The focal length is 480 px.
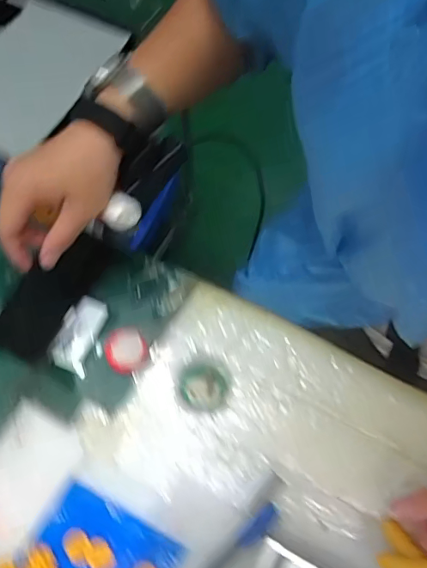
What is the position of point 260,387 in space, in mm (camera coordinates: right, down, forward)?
(44, 96, 440)

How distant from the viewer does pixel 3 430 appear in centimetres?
42.3

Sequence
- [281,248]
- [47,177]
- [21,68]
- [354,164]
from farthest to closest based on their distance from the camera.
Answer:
[21,68], [281,248], [47,177], [354,164]

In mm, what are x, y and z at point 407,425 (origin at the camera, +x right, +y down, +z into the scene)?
(173, 126, 419)

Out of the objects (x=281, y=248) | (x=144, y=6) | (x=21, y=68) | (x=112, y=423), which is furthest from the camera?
(x=144, y=6)

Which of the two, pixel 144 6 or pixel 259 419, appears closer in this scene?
pixel 259 419

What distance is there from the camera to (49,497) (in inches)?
15.59

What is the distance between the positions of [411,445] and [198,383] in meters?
0.20

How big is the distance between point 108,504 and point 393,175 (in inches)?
13.13

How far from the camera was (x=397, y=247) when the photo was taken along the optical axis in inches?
12.37

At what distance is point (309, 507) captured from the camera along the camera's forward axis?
1.298 feet

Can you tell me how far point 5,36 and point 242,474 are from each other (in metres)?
0.75

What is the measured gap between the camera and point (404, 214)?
0.29 m

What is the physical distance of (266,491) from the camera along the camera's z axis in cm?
40.0

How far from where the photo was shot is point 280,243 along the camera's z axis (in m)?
0.55

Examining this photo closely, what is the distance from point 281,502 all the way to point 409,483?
11.0 cm

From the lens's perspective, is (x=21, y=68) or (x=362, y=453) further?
(x=21, y=68)

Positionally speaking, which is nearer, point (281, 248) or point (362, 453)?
point (362, 453)

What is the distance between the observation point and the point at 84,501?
1.302 feet

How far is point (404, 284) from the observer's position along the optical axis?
0.33 m

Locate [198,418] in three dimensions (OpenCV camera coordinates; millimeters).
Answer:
(-13, 121, 427)

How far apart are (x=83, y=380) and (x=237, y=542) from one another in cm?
19.6

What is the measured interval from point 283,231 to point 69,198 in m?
0.25
